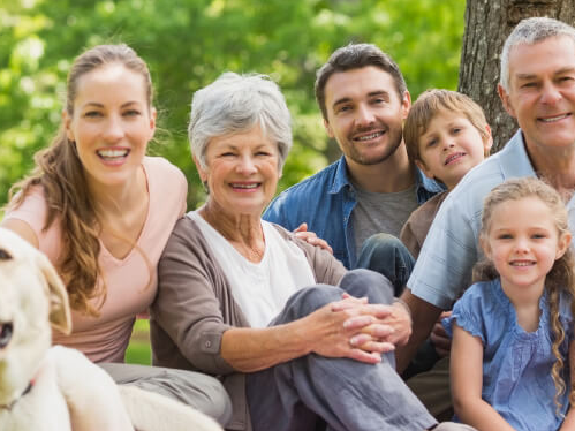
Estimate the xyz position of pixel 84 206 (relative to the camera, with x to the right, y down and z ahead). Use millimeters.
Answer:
(-751, -32, 3607)

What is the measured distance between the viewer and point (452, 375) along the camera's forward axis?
356cm

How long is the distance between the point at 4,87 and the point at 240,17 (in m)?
3.83

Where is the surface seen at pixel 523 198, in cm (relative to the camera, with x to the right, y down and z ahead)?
(85, -6, 352)

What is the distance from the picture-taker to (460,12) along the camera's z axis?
1263 centimetres

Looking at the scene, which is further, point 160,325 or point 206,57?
point 206,57

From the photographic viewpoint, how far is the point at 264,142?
3.65m

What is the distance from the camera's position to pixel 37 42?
1487 cm

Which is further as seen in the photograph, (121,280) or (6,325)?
(121,280)

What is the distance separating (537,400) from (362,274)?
2.51ft

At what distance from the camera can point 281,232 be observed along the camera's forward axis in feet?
13.1

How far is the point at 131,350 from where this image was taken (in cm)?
1349

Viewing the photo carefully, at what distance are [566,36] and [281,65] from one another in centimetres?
1177

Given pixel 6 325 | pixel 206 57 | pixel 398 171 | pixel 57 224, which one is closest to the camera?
pixel 6 325

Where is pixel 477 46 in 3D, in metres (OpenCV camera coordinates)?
(0.96, -0.85, 4.95)

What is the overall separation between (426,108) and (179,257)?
4.76 ft

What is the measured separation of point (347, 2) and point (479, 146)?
10984mm

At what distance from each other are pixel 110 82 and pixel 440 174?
5.15 feet

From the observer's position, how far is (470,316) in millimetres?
3567

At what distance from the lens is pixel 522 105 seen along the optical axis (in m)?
3.87

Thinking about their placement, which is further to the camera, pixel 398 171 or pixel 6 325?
pixel 398 171

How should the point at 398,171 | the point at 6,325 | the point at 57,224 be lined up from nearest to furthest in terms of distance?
1. the point at 6,325
2. the point at 57,224
3. the point at 398,171

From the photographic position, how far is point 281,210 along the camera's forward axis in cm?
484
